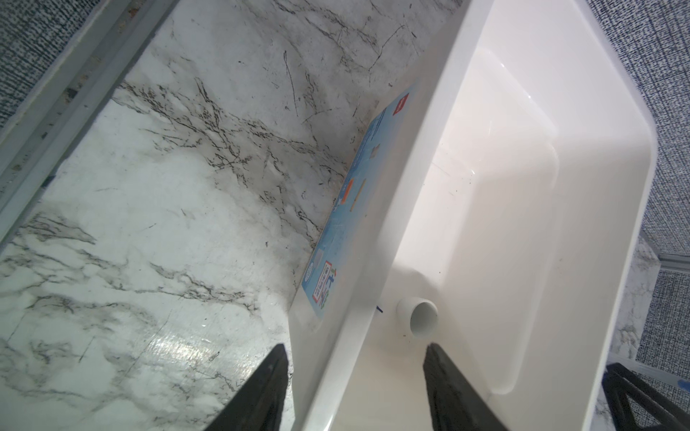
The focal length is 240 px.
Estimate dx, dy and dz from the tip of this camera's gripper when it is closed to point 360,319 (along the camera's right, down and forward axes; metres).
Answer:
(0.003, -0.012, 0.008)

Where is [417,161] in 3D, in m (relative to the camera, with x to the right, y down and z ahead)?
(0.029, -0.026, 0.112)

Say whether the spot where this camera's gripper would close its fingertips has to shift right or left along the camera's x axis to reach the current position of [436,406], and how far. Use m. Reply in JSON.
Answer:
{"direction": "right", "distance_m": 0.028}

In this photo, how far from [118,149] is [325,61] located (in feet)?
0.68

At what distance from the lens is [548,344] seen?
219mm

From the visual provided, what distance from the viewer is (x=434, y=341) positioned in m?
0.32

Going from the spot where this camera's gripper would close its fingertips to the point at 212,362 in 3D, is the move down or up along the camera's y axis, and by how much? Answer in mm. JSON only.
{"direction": "down", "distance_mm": 78}

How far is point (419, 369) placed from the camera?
1.040 ft

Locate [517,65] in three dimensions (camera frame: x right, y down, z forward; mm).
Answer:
(136, -123, 202)

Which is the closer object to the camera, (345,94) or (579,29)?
(579,29)

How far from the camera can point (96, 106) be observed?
0.638 ft

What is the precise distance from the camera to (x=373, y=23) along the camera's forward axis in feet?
0.94

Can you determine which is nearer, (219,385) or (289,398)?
(219,385)

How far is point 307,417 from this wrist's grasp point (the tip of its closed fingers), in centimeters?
3.0

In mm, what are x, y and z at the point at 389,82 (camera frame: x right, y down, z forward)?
(43, -161, 298)

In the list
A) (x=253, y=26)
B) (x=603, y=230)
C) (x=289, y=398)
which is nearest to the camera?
(x=603, y=230)

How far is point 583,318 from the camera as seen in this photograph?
206 mm

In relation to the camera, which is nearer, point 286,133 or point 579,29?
point 579,29

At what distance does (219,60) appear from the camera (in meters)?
0.23

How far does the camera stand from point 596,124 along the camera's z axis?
21.9 centimetres

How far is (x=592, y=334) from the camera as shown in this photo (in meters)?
0.20

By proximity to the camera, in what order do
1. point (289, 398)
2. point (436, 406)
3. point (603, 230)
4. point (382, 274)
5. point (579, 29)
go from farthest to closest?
point (289, 398)
point (603, 230)
point (579, 29)
point (382, 274)
point (436, 406)

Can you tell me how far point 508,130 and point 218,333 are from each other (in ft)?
1.19

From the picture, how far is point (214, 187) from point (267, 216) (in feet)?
0.18

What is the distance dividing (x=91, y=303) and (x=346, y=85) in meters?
0.30

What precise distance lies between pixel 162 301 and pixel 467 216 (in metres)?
0.37

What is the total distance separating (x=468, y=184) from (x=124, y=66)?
0.40 m
